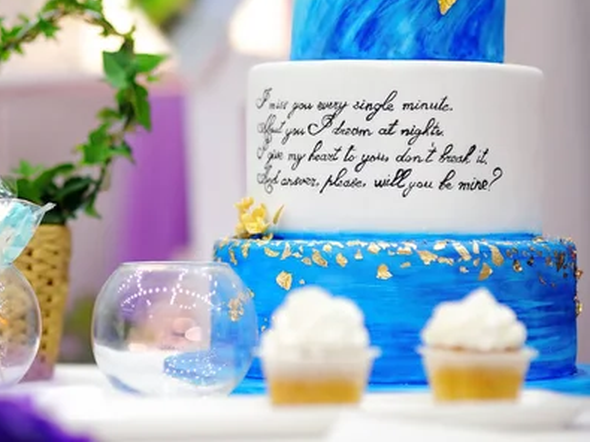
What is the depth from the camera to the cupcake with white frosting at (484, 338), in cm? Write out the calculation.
Edges: (418, 351), (536, 351)
Physical size parallel to the image plane ≈ 6.7 cm
Apparent size = 536 - 418 = 118 px
Focal length ≈ 2160 px
Depth = focal length · physical size / apparent size = 2160 · 6.7 / 118 = 122.6 cm
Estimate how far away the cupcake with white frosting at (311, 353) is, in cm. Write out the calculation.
Edges: (259, 350), (378, 350)
Physical size parallel to the image plane ≈ 6.7 cm
Apparent size = 378 - 259 = 119 px
Depth = focal length · physical size / apparent size = 2160 · 6.7 / 119 = 121.6 cm
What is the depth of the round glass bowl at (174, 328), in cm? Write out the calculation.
Edges: (91, 331), (258, 331)
Physical size parallel to the image plane ≈ 10.2 cm
Apparent size = 258 - 91 = 167 px
Depth = focal length · physical size / apparent size = 2160 · 10.2 / 167 = 131.9 cm
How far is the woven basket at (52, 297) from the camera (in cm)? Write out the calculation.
Edges: (43, 223), (42, 380)
Physical size parallel to the image plane ≈ 11.2 cm
Apparent size = √((43 - 42)² + (380 - 223)²) = 157 px
Depth = focal length · physical size / apparent size = 2160 · 11.2 / 157 = 154.1 cm
